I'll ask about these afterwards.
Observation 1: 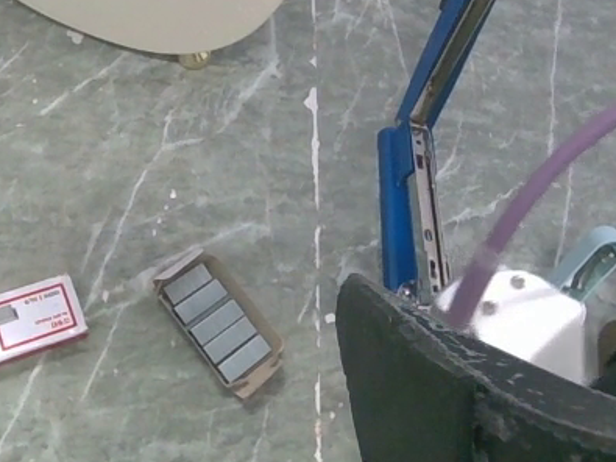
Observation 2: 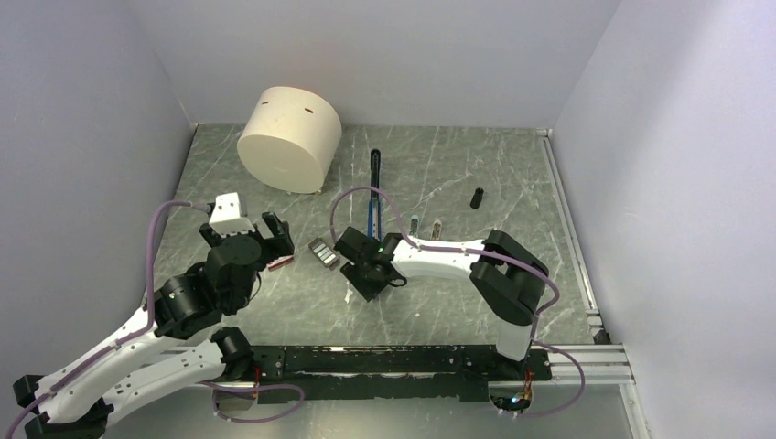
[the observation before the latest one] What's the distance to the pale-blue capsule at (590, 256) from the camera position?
470 millimeters

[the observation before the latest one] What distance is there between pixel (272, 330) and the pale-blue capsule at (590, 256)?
209 millimeters

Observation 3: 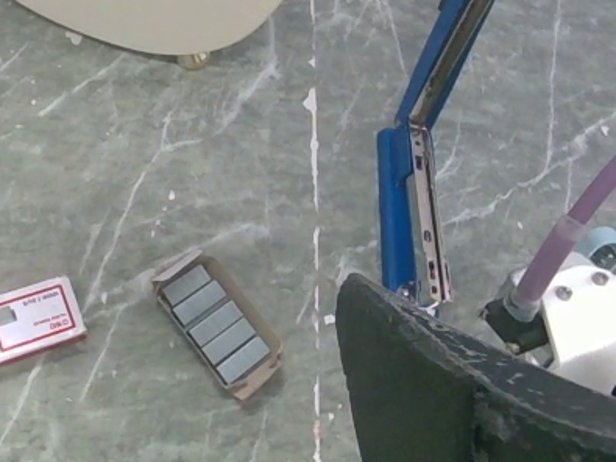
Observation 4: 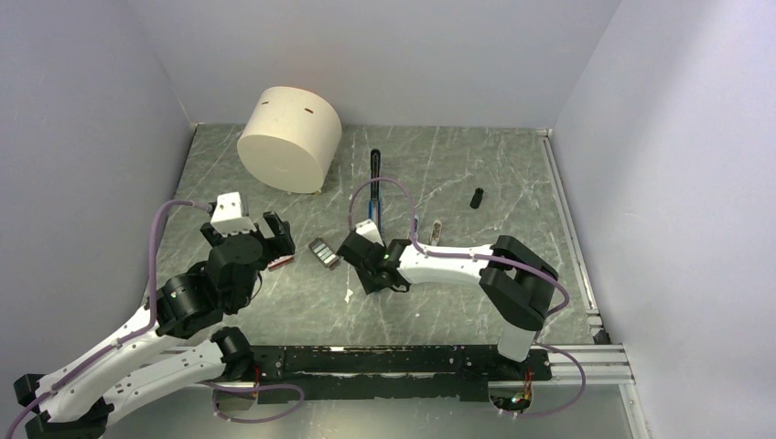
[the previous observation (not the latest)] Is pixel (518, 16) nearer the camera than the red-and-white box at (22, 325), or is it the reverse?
the red-and-white box at (22, 325)

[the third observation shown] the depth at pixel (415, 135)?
494 millimeters

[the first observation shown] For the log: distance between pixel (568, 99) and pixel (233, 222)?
330 millimeters

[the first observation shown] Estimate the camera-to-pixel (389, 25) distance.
568 millimeters

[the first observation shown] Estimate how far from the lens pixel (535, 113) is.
590 millimeters

